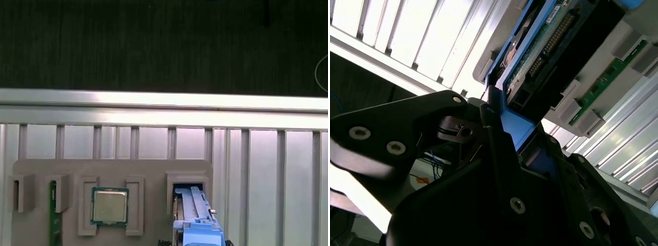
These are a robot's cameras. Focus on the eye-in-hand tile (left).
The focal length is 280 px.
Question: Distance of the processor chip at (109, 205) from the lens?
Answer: approx. 0.280 meters

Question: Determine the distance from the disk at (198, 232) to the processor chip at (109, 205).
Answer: approx. 0.167 meters

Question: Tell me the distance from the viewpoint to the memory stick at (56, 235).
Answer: approx. 0.280 meters

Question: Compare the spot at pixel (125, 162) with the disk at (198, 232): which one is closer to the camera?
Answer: the disk at (198, 232)

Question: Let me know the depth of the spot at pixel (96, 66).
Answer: approx. 1.140 meters

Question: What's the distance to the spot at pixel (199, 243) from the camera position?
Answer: approx. 0.120 meters

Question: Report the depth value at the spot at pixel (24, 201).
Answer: approx. 0.276 meters

